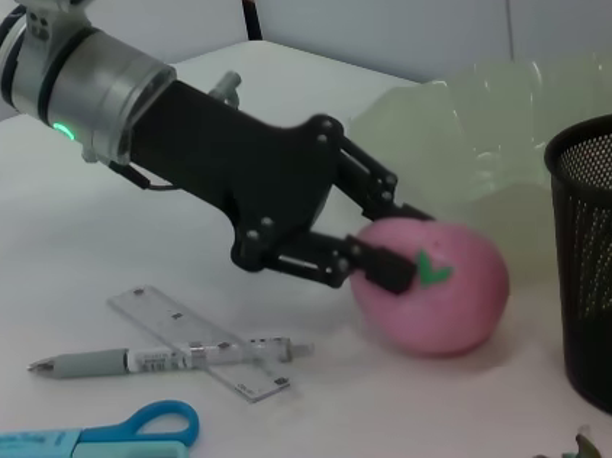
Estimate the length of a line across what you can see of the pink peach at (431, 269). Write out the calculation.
Actual size: about 6.4 cm
Edge pixels: (410, 353), (444, 222)
Size in the image = sqrt((444 - 410)^2 + (353 - 222)^2) = 135 px
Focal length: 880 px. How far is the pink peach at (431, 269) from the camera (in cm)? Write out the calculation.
Depth = focal length * actual size / size in the image = 880 * 6.4 / 135 = 41.7 cm
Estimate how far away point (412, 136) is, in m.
0.59
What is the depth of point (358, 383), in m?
0.41
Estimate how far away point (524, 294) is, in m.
0.45
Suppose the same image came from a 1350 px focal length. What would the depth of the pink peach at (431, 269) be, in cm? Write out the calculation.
Depth = focal length * actual size / size in the image = 1350 * 6.4 / 135 = 64.0 cm
